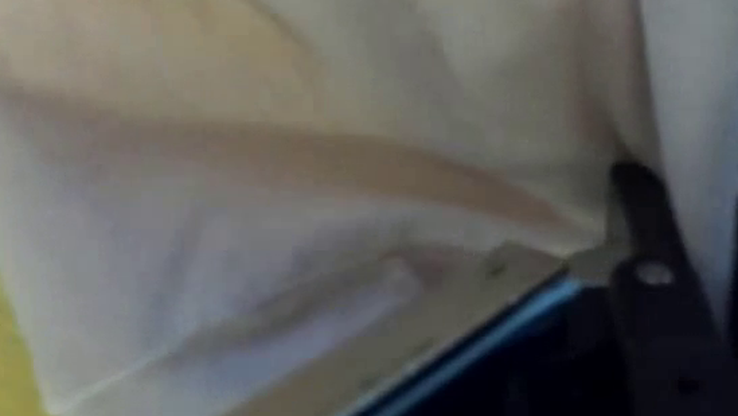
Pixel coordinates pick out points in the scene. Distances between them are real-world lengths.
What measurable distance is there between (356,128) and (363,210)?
0.01 metres

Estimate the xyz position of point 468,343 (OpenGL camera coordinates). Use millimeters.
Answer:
(11, -15, -112)

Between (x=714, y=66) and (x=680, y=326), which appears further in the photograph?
(x=714, y=66)

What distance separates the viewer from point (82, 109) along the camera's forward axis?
0.540 feet

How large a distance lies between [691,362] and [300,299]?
0.300ft

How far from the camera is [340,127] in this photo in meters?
0.17

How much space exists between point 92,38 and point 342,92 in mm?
40

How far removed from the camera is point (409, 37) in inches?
6.44

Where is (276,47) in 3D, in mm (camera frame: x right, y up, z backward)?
(-15, 27, -166)

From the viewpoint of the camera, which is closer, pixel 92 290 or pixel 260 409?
pixel 260 409

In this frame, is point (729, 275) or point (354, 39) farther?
point (354, 39)

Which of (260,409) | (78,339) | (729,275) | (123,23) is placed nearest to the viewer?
(260,409)

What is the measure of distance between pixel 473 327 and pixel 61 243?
0.282 feet

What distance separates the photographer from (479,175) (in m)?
0.18

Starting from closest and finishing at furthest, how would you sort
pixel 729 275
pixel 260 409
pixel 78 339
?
pixel 260 409 → pixel 729 275 → pixel 78 339

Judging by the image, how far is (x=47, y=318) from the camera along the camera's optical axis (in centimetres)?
18.1

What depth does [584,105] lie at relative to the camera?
0.545ft

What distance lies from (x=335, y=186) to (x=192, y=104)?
27 mm

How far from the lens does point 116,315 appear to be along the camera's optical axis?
17.9 centimetres

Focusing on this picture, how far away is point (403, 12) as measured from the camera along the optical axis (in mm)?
162

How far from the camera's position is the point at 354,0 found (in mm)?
161

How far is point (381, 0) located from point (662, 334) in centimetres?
7.8

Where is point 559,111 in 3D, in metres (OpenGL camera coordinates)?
(0.033, 0.017, -0.167)
